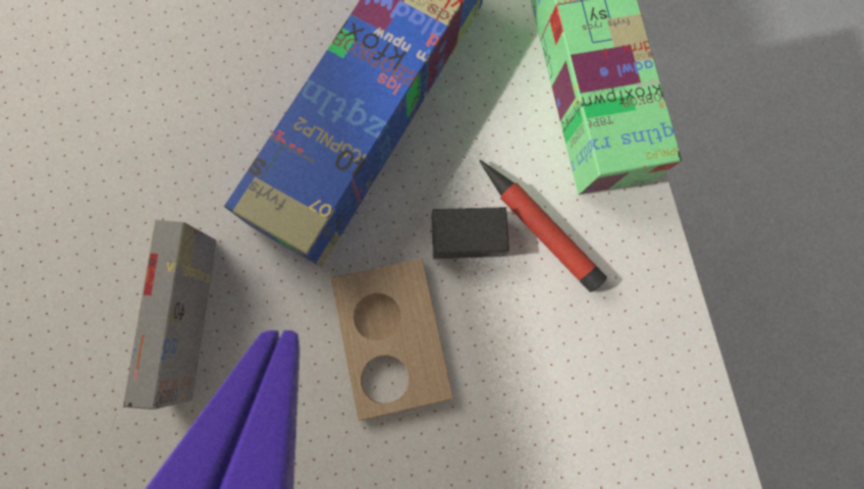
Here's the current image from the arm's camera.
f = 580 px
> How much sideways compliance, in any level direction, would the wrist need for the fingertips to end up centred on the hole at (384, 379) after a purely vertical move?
About 0.024 m
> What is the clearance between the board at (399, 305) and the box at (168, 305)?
About 0.077 m
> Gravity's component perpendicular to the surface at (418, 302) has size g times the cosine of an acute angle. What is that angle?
About 0 degrees
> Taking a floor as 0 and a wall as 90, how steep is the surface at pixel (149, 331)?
About 0 degrees
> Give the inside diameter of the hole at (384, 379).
About 0.029 m
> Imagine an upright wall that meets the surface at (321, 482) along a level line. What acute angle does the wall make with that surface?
About 90 degrees
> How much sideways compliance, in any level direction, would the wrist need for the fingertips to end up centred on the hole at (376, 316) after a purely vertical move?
About 0.018 m
